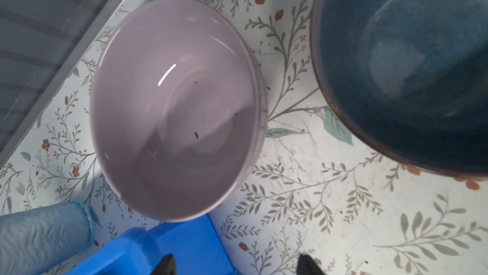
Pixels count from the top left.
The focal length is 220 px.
**find the forward offset of the dark-blue bowl seen at (445, 52) from the fingertips along the tool axis**
about 9 cm

**For the dark-blue bowl seen at (445, 52), what's the left/right correction for the gripper?**
14 cm right

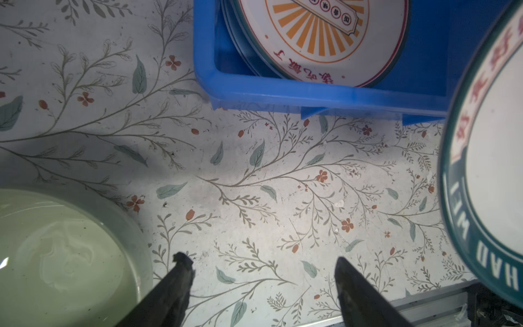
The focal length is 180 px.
**find the forward offset of the green bowl seen at (56, 255) from the fingertips along the tool axis**
about 6 cm

**For the green bowl seen at (56, 255), what's the left/right correction for the gripper?**
19 cm left

